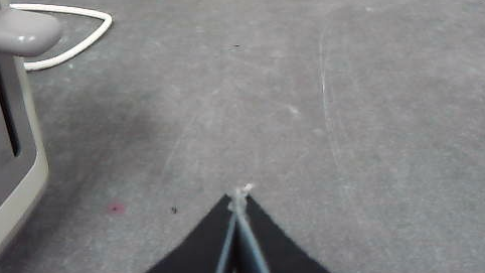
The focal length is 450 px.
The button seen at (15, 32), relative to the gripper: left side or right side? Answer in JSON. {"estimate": "left"}
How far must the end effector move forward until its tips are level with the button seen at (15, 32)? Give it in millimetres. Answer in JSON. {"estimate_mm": 74}
